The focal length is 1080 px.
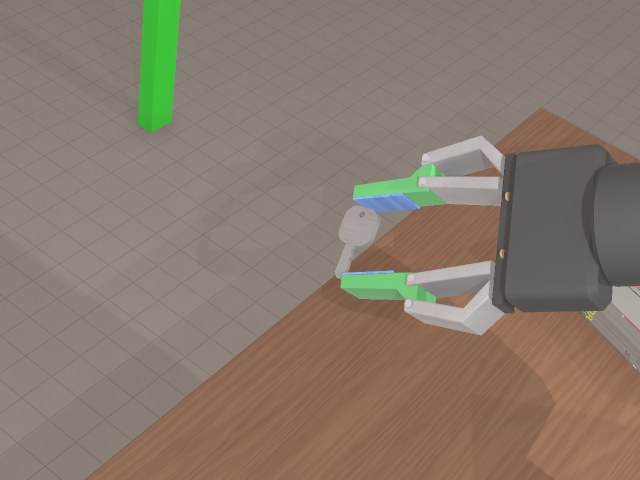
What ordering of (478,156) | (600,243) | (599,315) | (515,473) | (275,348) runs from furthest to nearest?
(599,315), (275,348), (515,473), (478,156), (600,243)

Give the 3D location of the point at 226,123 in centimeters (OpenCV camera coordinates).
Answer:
(-18.2, -22.7, 209.6)

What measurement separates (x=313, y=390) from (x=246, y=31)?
1614 mm

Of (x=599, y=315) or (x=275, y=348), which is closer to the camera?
(x=275, y=348)

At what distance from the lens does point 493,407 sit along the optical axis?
86.6cm

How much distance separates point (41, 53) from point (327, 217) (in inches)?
27.81

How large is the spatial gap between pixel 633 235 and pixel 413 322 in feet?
1.31

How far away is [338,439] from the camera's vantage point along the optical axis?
0.82 m

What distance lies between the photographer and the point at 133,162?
196.7 centimetres

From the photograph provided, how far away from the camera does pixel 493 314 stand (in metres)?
0.60

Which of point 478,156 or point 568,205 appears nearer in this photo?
point 568,205

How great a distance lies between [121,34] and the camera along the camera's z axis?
226.7 cm

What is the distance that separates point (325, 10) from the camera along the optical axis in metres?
2.47

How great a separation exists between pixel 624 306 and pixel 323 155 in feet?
3.92

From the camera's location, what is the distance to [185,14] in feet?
7.75

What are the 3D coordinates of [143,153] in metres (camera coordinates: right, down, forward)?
(-0.326, -0.160, 1.990)

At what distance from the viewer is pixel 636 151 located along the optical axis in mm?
2243

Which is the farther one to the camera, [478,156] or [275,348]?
[275,348]

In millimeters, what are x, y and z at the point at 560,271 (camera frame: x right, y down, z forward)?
(126, 17, 566)

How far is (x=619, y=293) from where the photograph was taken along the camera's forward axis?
93.3 centimetres

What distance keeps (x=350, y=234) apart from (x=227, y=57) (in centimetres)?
165.8

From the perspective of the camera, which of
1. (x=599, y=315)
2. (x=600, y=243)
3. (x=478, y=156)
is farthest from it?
(x=599, y=315)

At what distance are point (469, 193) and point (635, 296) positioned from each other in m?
0.37
